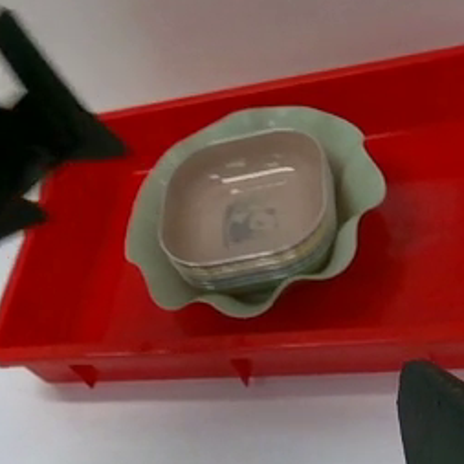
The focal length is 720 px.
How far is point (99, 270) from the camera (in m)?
0.72
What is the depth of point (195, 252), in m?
0.63
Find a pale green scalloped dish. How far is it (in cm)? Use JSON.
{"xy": [360, 187], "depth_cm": 58.6}
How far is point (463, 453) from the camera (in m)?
0.11
